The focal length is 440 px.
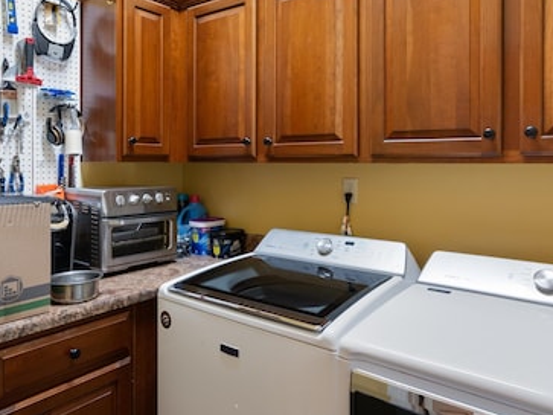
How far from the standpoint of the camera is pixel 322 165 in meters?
2.12

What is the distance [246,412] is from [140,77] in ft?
4.76

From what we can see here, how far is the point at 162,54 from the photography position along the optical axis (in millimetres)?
2074

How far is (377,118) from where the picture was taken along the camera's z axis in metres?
1.60

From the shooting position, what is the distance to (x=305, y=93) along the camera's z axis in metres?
1.76

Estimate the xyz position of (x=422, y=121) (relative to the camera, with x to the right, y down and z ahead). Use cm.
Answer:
(50, -30, 151)

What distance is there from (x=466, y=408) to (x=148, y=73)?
1775 millimetres

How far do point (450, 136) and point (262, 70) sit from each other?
837mm

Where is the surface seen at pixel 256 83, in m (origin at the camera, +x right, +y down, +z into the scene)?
(-0.09, -0.56, 1.90)

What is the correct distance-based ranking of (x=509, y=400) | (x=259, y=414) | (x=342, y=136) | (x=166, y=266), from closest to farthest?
(x=509, y=400), (x=259, y=414), (x=342, y=136), (x=166, y=266)

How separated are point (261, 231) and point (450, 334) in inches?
52.5

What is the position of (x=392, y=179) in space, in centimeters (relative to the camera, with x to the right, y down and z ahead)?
(51, -13, 195)

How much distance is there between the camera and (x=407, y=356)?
3.60ft

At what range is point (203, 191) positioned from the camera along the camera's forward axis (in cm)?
262

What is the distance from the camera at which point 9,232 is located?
1.34m

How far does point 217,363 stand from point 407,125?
3.40 ft

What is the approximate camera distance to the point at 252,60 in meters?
1.89

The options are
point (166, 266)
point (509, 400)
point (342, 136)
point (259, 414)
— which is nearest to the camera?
point (509, 400)

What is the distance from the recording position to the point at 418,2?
4.82 ft

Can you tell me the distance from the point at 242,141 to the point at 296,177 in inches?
15.5

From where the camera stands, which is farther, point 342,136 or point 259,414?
point 342,136

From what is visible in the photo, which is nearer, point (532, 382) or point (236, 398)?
point (532, 382)

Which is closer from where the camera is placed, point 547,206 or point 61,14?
point 547,206
